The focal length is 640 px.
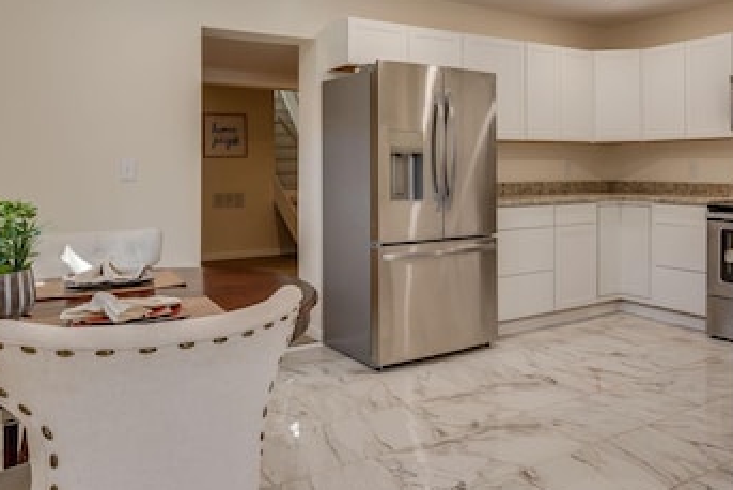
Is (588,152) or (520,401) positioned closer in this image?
(520,401)

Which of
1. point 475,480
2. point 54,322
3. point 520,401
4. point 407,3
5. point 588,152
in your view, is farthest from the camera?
point 588,152

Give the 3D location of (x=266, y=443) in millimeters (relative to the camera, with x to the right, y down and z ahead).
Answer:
(-408, 814, 2835)

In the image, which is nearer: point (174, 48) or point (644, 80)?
point (174, 48)

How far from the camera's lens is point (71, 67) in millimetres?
3469

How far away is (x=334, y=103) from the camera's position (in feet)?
12.9

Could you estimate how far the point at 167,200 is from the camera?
12.4 ft

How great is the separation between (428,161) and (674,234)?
2.03 meters

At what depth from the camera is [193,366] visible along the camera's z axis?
124 centimetres

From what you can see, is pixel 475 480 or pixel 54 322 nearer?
pixel 54 322

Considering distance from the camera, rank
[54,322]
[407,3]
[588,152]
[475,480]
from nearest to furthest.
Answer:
[54,322] → [475,480] → [407,3] → [588,152]

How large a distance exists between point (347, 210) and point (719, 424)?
2216 millimetres

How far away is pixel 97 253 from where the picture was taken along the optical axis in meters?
2.60

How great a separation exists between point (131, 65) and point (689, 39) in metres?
4.09

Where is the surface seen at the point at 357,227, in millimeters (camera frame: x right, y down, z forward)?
(-39, -117, 3769)

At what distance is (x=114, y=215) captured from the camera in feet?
12.0

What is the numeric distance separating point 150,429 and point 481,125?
312cm

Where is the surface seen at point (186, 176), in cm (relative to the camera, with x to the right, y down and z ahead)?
(-104, -42, 381)

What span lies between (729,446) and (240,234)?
6544 mm

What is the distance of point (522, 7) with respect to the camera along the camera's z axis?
189 inches

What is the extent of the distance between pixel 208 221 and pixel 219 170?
0.65m

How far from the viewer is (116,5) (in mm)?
3534

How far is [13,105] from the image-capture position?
11.1ft
